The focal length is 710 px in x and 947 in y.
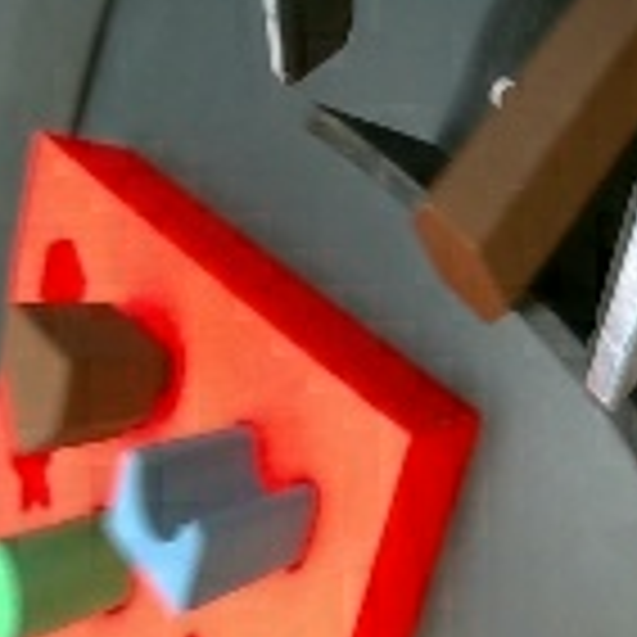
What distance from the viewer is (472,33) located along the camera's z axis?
0.844 feet

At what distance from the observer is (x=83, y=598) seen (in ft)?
0.964

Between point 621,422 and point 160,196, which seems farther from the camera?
point 160,196

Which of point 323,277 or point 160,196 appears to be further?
point 160,196

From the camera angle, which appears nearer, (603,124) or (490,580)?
(603,124)

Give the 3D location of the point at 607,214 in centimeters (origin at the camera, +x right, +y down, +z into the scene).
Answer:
(9.3, -2.5, 21.9)

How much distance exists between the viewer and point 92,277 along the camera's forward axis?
32.5 cm

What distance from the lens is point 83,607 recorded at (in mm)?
296

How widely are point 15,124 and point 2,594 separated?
0.211 metres

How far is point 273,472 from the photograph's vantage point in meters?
0.257

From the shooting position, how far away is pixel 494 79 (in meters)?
0.245

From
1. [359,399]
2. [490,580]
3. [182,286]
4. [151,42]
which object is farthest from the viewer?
[151,42]

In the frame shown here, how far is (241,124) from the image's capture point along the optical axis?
1.099 ft

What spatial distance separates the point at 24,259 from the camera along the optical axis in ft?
1.186

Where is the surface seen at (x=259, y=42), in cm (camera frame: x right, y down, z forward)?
(-2.6, -9.4, 32.7)

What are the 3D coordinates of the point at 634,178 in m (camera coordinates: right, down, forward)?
(0.100, -0.033, 0.214)

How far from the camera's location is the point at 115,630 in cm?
31.9

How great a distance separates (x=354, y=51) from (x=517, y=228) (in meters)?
0.147

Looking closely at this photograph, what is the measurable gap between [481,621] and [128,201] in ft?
0.645

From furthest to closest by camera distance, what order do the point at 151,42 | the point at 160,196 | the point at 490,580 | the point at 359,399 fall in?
the point at 151,42, the point at 160,196, the point at 490,580, the point at 359,399

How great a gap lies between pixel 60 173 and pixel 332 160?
0.427 feet

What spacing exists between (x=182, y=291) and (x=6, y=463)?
0.151 meters

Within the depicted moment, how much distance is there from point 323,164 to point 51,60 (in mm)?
181
